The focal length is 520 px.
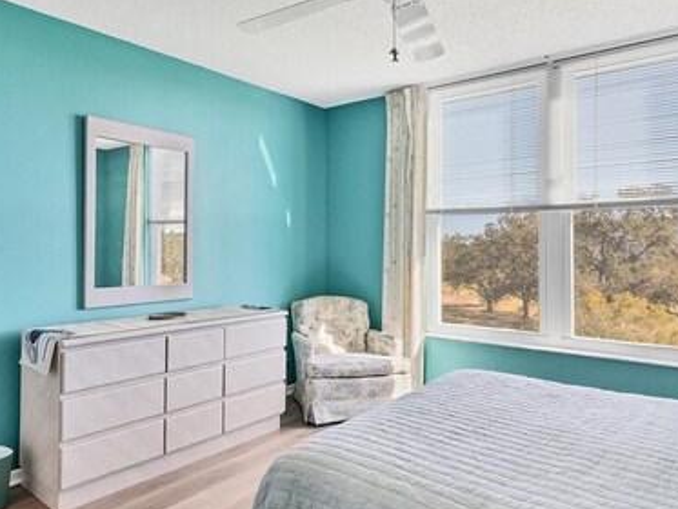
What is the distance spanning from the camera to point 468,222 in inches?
165

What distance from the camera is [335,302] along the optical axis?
14.6ft

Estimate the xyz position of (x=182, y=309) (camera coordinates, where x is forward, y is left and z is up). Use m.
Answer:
(3.55, 1.11, -0.39)

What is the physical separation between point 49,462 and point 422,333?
2.79 metres

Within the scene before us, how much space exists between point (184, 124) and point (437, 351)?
8.49 ft

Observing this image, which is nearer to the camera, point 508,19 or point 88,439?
point 88,439

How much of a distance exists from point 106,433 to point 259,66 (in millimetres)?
2605

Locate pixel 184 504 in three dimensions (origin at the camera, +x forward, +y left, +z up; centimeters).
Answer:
(257, 80, -128)

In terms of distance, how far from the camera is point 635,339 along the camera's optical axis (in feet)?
11.7

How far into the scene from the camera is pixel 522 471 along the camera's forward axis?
5.10ft

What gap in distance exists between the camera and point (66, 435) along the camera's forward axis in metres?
2.40

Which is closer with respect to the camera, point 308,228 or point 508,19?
point 508,19

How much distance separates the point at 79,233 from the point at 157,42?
1.30 m

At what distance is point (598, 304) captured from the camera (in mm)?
3689

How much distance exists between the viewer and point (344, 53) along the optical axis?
3489mm

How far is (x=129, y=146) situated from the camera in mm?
3196

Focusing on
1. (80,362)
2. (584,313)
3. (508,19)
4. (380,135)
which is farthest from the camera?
(380,135)

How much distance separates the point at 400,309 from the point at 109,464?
7.99 ft

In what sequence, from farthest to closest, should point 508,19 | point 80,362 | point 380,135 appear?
point 380,135, point 508,19, point 80,362

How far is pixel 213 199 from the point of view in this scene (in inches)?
150

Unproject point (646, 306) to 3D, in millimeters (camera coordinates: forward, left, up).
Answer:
(3553, -1920, -332)

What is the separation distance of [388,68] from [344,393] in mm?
2354

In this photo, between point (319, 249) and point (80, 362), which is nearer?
point (80, 362)
